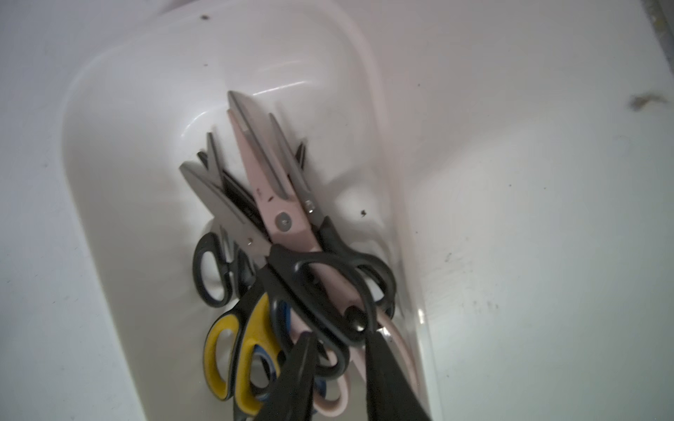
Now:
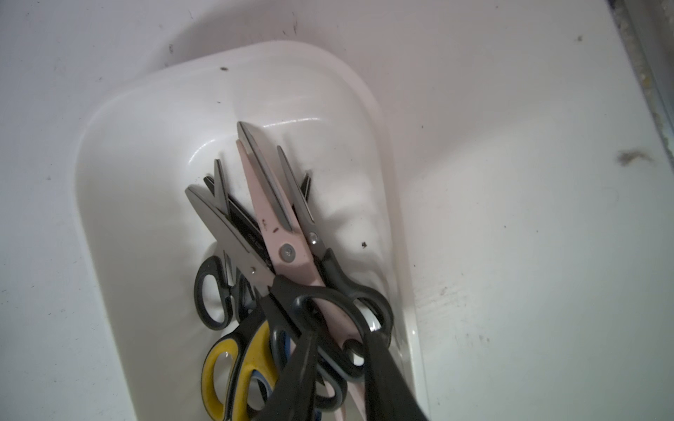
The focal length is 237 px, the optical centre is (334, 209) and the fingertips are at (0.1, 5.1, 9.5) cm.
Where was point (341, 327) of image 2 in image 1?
[342, 293]
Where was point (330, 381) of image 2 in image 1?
[333, 348]
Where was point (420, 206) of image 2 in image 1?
[420, 170]
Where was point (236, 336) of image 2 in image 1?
[236, 312]
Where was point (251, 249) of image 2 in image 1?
[248, 221]
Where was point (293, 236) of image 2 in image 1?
[289, 204]
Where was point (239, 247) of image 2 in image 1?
[235, 219]
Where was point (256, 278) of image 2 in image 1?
[253, 249]
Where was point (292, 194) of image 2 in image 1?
[287, 161]
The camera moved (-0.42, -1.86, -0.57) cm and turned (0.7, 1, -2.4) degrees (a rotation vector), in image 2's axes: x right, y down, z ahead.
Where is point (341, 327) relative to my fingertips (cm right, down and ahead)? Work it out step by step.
Match in image 1: (342, 293)
Lens distortion: small, but non-square pixels can throw off triangulation
Estimated depth ≈ 14.0 cm
Right of the camera ≈ 0.4 cm
Down from the camera ≈ 6.5 cm
From the fingertips = (right, down, depth) − fingertips = (0.4, 6.5, 14.0) − (0.1, 5.1, 9.5) = (0.3, 1.4, 4.5) cm
Would closing now pinch that exact spot? no
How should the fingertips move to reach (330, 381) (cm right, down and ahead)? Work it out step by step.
Match in image 1: (333, 348)
Lens distortion: small
Corrected for the turn = (333, 348) rotated by (-0.7, -1, 2.4) degrees = (323, 352)
Disparity in y = 352 − 381 = -29 px
Pixels from centre = 352 − 209 = 143 px
Depth = (focal length × move down − pixels from centre × move ahead) ÷ disparity = (237 × (-1.86) − 143 × (-0.57)) ÷ (-29) = (-440.82 − (-81.51)) ÷ (-29) = -359.31 ÷ (-29) = 12.4 cm
Right of the camera ≈ -0.2 cm
Down from the camera ≈ 8.4 cm
From the fingertips = (right, down, depth) − fingertips = (-0.2, 8.4, 12.4) − (0.1, 5.1, 9.5) = (-0.3, 3.3, 2.9) cm
Would closing now pinch that exact spot? no
